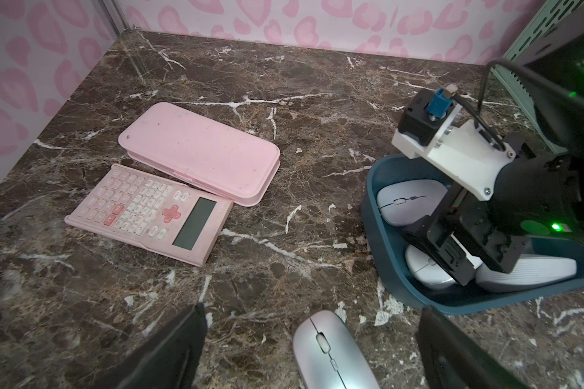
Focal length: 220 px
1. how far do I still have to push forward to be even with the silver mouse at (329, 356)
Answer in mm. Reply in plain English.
The remaining forward travel before the fingers are even with the silver mouse at (329, 356) is 52 millimetres.
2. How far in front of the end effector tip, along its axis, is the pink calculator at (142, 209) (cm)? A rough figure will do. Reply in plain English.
Depth-wise, along the approach, the pink calculator at (142, 209) lies in front of the fingers by 16 centimetres.
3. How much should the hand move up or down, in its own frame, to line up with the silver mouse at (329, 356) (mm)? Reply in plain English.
The gripper's vertical error to the silver mouse at (329, 356), expressed in its own frame, is 126 millimetres down.
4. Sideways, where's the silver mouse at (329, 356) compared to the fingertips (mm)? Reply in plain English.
The left/right displacement of the silver mouse at (329, 356) relative to the tool tip is 17 millimetres right.
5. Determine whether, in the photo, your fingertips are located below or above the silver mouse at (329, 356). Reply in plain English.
In the photo, the fingertips are above the silver mouse at (329, 356).
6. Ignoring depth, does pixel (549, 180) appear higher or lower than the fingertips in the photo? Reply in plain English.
In the photo, pixel (549, 180) appears higher than the fingertips.
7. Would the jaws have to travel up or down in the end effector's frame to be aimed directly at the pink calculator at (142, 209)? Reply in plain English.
In the gripper frame, pointing straight at the pink calculator at (142, 209) requires the gripper to move down.
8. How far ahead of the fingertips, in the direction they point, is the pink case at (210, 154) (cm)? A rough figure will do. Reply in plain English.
The approach depth from the fingertips to the pink case at (210, 154) is about 21 centimetres.
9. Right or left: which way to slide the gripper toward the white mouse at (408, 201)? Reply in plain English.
To reach the white mouse at (408, 201), the hand has to go right.
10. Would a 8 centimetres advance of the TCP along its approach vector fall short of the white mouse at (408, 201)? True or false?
True.
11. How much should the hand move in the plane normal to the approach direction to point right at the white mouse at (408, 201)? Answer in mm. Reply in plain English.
The sideways and vertical offset from the gripper's axis to the white mouse at (408, 201) is 127 millimetres right and 53 millimetres down.
